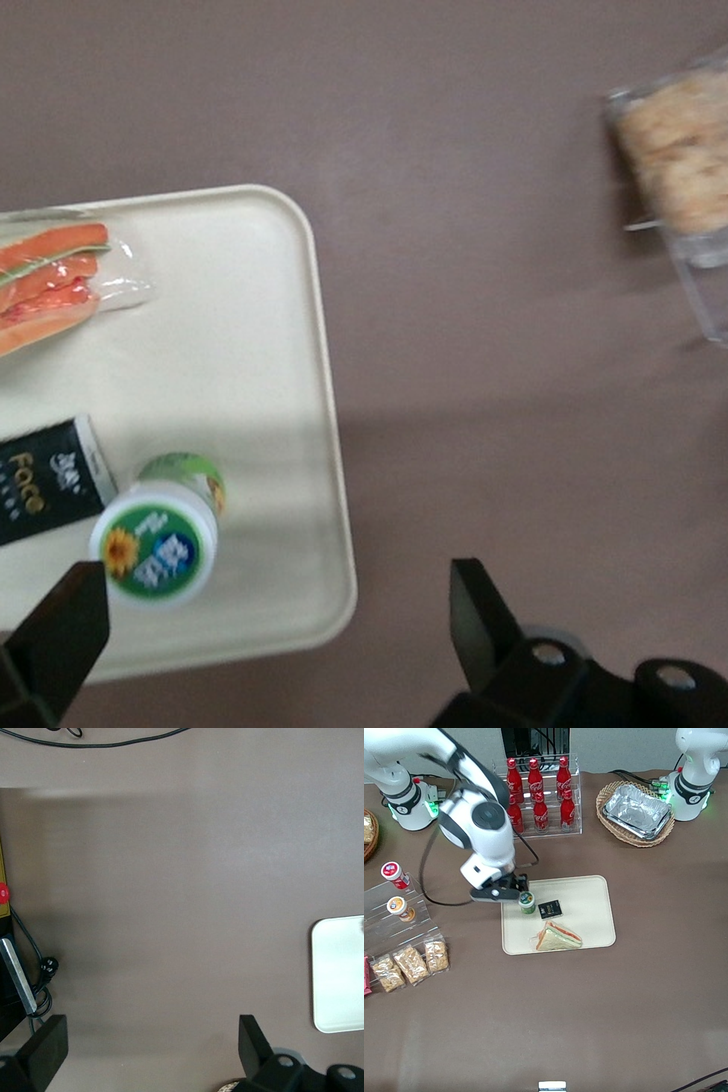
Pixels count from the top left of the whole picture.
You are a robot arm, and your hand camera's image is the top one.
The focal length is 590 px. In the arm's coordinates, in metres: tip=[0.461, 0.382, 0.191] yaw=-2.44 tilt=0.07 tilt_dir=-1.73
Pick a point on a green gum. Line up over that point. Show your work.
Green gum: pixel (155, 537)
Going straight down, the gripper lands at: (288, 430)
Gap right in the image ≈ -0.058 m
Gap up in the image ≈ -0.028 m
Image right, in the arm's axes = (cos(yaw), sin(yaw)) = (cos(-2.44), sin(-2.44)) = (-0.764, -0.645)
Image up, in the arm's axes = (-sin(yaw), cos(yaw)) = (0.645, -0.764)
Move = gap right × image right + gap up × image up = -0.058 × (-0.764, -0.645) + (-0.028) × (0.645, -0.764) = (0.026, 0.059) m
Target = tip + move = (0.461, 0.382) + (0.026, 0.059) = (0.487, 0.441) m
Distance to move = √(0.026² + 0.059²) = 0.064 m
Lined up already (within 0.02 m)? 0.064 ≥ 0.02, so no
